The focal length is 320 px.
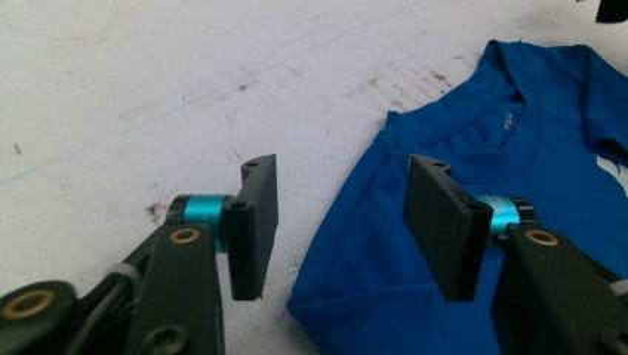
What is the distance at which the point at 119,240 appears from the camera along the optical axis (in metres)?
0.114

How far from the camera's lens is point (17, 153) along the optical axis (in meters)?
0.121

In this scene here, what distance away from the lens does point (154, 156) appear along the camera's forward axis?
0.134 m

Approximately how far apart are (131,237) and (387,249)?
0.098 m

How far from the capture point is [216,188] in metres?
0.133

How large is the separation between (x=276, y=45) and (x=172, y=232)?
0.151m

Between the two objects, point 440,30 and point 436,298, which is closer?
point 436,298

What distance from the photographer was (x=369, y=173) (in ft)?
0.486

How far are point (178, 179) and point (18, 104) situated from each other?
74 millimetres

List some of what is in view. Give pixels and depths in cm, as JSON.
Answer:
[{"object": "T-shirt", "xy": [519, 148], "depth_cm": 18.2}]

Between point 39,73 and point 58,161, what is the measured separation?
2.00 inches

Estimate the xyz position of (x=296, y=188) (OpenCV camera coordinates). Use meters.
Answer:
(-0.007, 0.005, 0.142)

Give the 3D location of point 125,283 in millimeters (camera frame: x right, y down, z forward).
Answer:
(-38, 22, 64)

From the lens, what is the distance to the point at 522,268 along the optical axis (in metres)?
0.062

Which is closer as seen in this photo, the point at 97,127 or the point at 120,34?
the point at 97,127

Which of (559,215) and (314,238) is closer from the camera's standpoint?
(314,238)

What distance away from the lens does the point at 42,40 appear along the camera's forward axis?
15.3cm

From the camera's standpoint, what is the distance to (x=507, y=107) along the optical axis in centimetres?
19.8
